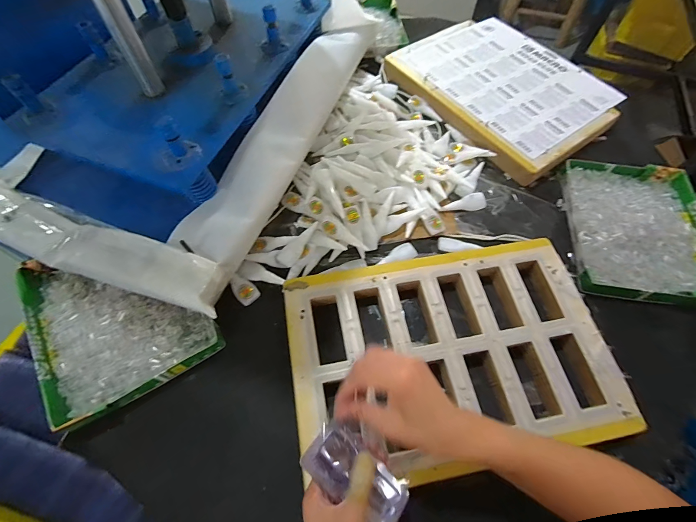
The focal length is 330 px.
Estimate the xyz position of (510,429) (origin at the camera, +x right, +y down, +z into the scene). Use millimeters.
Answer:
(153, 159, 313)

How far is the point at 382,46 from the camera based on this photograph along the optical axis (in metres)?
0.788

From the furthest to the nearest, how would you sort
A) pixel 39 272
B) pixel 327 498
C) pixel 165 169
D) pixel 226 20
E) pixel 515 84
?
pixel 515 84 > pixel 226 20 > pixel 39 272 > pixel 165 169 > pixel 327 498

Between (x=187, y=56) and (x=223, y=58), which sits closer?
(x=223, y=58)

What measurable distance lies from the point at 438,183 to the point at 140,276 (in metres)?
0.467

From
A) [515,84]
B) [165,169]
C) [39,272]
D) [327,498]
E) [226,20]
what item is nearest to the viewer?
[327,498]

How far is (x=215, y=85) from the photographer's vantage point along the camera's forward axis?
0.501 m

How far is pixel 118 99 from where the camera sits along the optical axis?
19.20 inches

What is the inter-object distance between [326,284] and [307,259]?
0.221 ft

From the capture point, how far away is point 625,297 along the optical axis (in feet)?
1.667

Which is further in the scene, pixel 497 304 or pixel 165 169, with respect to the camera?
pixel 497 304

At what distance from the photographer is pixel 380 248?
0.542 metres

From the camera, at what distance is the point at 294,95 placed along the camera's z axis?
0.537m

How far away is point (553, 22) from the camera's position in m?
2.139

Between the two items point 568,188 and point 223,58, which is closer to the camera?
point 223,58

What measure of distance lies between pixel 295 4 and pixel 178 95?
0.977 ft

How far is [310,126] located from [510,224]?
0.383m

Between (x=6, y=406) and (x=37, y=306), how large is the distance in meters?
0.307

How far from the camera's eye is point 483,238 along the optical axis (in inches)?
22.20

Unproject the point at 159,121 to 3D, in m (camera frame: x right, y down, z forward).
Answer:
(-0.260, -0.193, 0.468)

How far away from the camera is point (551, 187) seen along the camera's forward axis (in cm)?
61.4

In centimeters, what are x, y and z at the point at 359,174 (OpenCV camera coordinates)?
(1.9, -14.6, 56.4)

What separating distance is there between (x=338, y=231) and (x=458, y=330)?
238mm
